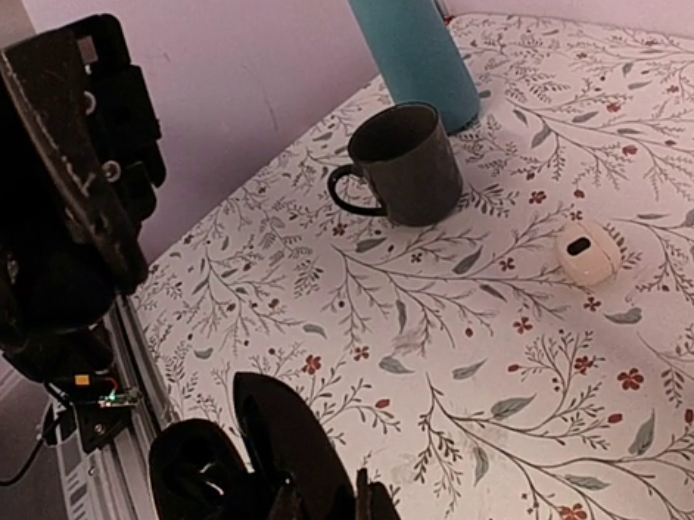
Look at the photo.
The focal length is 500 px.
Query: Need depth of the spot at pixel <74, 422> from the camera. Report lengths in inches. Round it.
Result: It's roughly 20 in from the lens.
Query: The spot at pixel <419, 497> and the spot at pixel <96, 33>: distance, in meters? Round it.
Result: About 0.31 m apart.
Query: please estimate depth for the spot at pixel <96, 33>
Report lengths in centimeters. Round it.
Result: Looks like 13 cm.
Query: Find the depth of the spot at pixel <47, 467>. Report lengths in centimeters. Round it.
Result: Its depth is about 48 cm.
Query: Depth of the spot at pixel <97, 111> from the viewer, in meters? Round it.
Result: The spot at pixel <97, 111> sits about 0.14 m away.
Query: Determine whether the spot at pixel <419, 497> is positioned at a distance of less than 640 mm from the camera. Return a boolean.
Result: True
